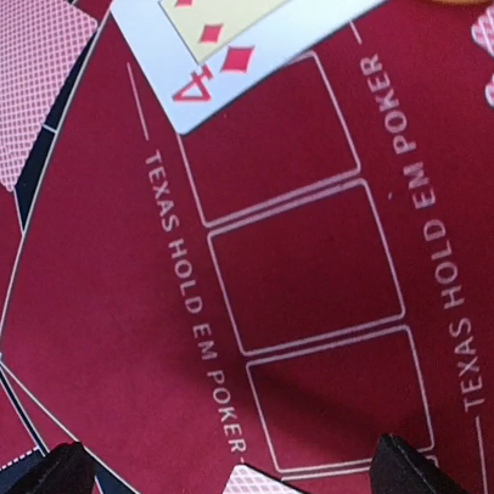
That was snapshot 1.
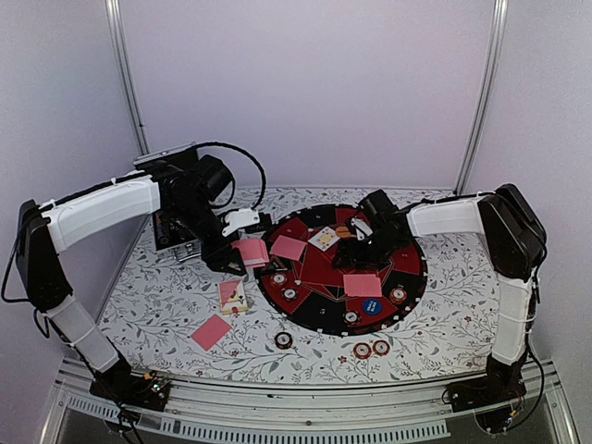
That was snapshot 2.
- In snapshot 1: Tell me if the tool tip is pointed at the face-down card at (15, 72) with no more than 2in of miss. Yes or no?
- No
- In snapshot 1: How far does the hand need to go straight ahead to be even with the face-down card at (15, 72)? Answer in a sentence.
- Along the gripper's pointing direction, the face-down card at (15, 72) lies ahead of the fingertips by 4.2in.
